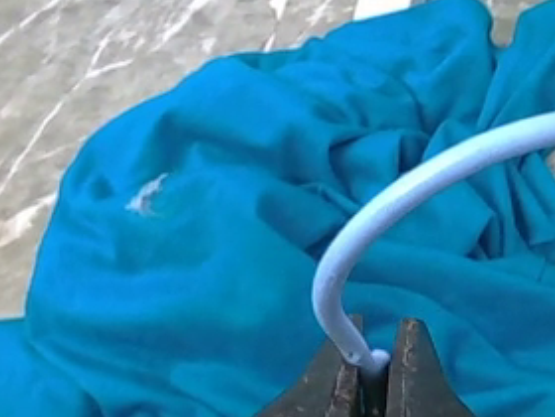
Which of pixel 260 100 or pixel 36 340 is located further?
pixel 36 340

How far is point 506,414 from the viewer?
281 millimetres

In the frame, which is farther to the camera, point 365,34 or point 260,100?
point 365,34

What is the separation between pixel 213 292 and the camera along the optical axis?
0.330m

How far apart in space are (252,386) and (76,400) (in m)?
0.081

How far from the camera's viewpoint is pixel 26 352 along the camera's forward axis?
1.245 ft

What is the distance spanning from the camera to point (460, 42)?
1.170ft

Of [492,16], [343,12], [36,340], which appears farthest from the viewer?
[343,12]

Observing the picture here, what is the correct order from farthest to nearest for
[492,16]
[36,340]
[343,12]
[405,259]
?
[343,12] > [492,16] > [36,340] > [405,259]

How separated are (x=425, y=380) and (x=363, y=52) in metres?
0.297

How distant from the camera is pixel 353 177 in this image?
334 millimetres

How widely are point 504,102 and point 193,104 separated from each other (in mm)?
139

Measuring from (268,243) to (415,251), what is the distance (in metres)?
0.060

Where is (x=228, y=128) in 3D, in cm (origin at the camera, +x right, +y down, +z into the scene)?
(-2.0, -3.5, 34.9)

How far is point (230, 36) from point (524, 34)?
0.587ft

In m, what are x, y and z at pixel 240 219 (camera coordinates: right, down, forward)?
(-0.014, 0.005, 0.322)

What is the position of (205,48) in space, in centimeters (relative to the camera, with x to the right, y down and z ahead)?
(-4.0, -9.1, 46.4)

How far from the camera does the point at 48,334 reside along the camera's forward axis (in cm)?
36.9

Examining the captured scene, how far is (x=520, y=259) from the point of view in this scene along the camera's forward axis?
0.311 meters

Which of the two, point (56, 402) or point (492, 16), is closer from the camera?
point (56, 402)

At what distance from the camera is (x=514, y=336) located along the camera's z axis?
1.007 feet

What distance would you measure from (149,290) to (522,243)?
6.37 inches

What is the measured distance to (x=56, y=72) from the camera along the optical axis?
498mm
